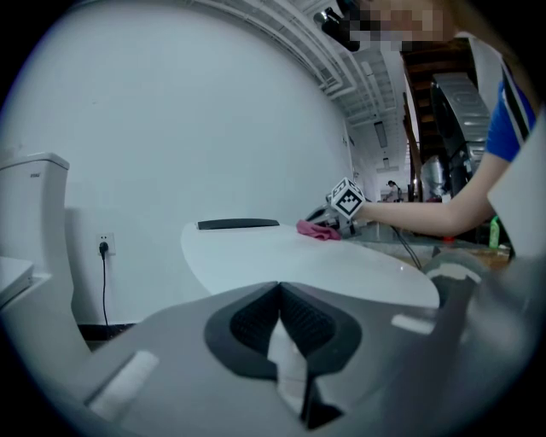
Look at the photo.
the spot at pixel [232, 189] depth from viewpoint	63.1 cm
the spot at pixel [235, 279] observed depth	13.3 cm
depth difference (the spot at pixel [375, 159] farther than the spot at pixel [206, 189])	307.6 cm
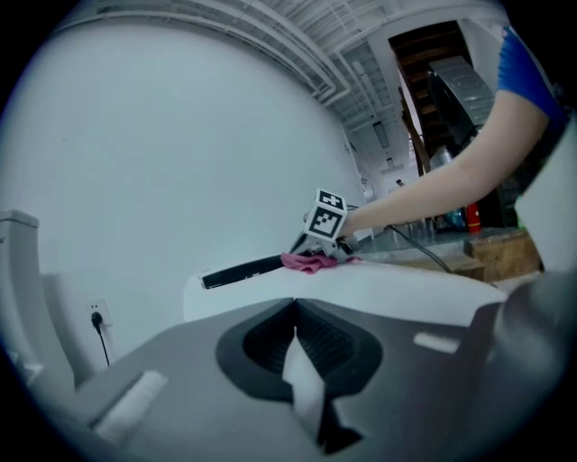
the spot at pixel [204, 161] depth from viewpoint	47.7 cm
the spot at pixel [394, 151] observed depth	329.1 cm
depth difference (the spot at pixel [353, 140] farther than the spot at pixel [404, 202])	237.0 cm
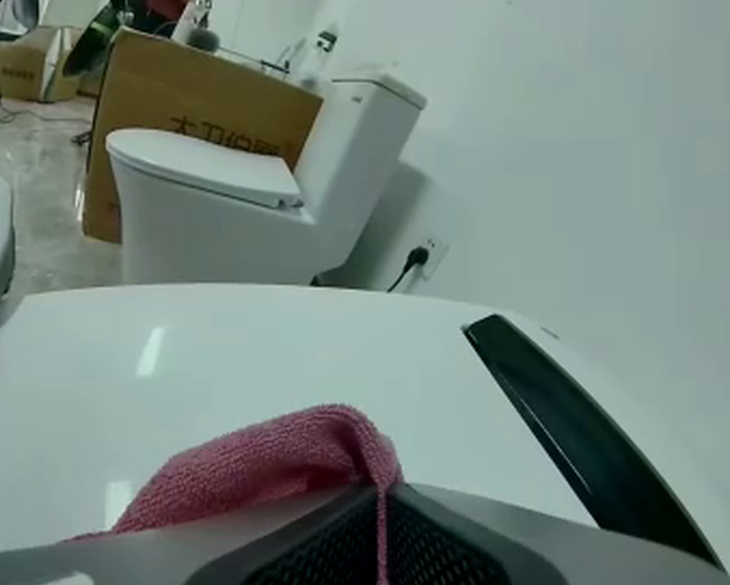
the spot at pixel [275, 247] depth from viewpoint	70.6 cm
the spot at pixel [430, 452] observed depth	14.6 cm
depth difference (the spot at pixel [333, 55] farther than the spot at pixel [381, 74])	128.4 cm
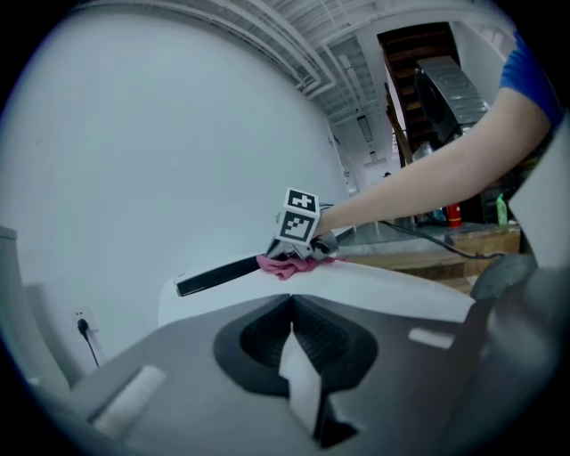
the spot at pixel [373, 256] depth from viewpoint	103.3 cm
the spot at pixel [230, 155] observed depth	59.1 cm
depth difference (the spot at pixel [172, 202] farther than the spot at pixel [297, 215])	17.0 cm
